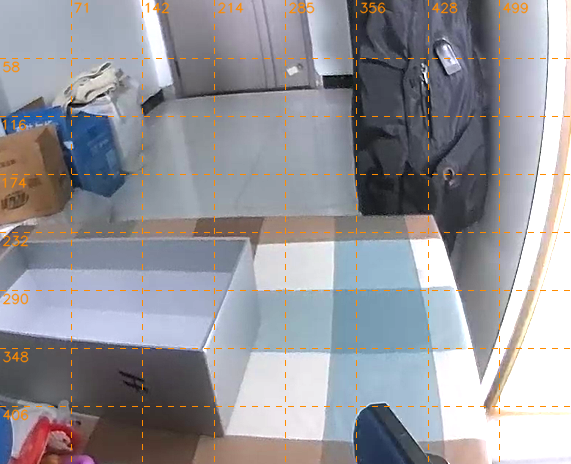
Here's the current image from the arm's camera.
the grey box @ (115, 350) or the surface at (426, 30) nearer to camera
The grey box @ (115, 350).
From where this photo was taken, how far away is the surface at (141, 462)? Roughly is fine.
Around 20 cm.
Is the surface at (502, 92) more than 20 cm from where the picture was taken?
Yes.
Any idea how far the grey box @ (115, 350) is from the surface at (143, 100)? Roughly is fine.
Around 244 cm.
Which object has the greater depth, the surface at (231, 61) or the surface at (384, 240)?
The surface at (231, 61).
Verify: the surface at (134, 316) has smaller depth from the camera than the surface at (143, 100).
Yes.
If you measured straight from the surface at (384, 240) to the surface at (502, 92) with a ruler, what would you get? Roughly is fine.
Around 23 cm.
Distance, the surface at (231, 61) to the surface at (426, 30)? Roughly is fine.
Around 224 cm.
